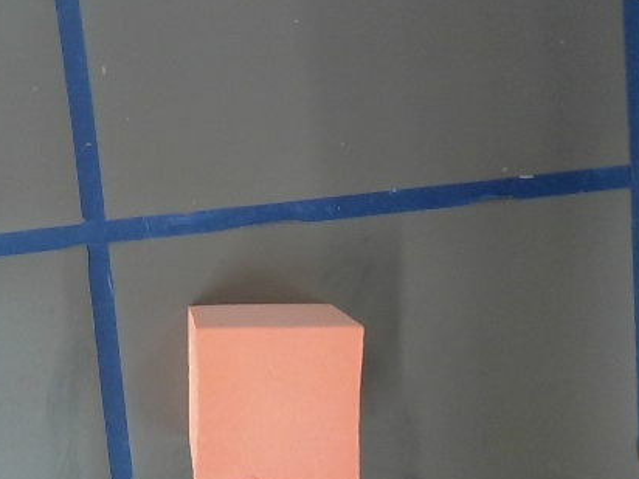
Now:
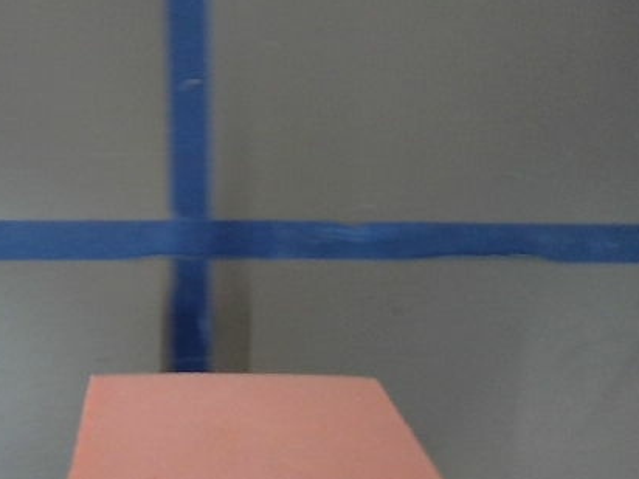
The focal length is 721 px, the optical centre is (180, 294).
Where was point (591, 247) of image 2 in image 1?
[332, 211]
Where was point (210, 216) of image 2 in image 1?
[107, 218]
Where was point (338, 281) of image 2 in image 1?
[187, 248]
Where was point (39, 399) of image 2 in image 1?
[19, 340]
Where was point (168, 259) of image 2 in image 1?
[86, 246]
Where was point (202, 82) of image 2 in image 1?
[92, 143]
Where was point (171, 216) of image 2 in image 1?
[84, 221]
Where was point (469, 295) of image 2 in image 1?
[265, 248]
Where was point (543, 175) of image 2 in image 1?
[295, 173]
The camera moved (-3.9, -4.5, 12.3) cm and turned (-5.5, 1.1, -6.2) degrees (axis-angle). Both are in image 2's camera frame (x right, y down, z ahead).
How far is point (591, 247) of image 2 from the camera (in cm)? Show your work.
Match in image 1: (332, 211)
Lens distortion: small
With the camera's turn undone = (332, 211) rotated by (5.5, -1.1, 6.2) degrees = (332, 157)
Shift in x = 332 - 591 = -259 px
Pixels from centre = 332 - 180 = 152 px
Depth = (focal length * move right - pixels from centre * move ahead) / shift = (721 * (-3.9) - 152 * 12.3) / (-259) = (-2811.9 - 1869.6) / (-259) = -4681.5 / (-259) = 18.1 cm
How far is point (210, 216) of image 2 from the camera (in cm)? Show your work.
Match in image 1: (107, 218)
Lens distortion: small
With the camera's turn undone = (107, 218) rotated by (5.5, -1.1, 6.2) degrees = (104, 139)
Shift in x = 104 - 210 = -106 px
Pixels from centre = 104 - 180 = -76 px
Depth = (focal length * move right - pixels from centre * move ahead) / shift = (721 * (-3.9) - (-76) * 12.3) / (-106) = (-2811.9 - (-934.8)) / (-106) = -1877.1 / (-106) = 17.7 cm
